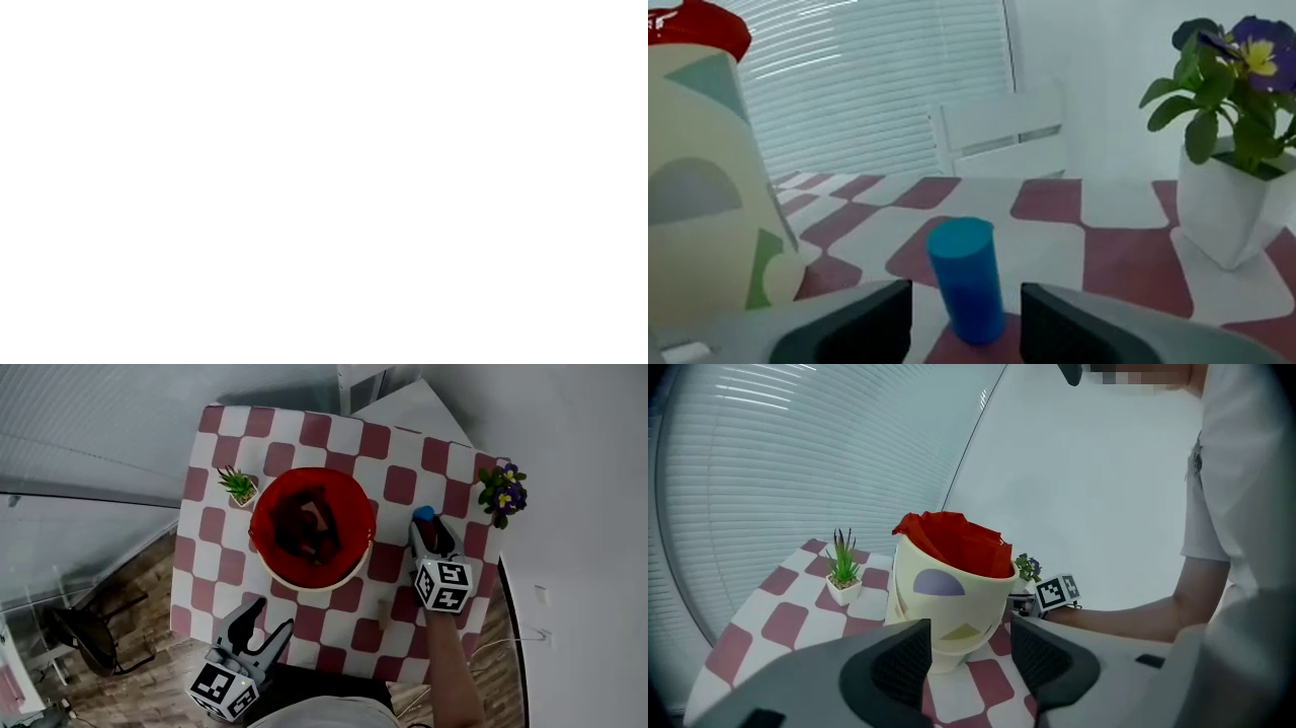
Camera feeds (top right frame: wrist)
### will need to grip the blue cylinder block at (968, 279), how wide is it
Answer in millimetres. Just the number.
26

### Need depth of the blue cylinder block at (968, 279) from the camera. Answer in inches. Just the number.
3.6

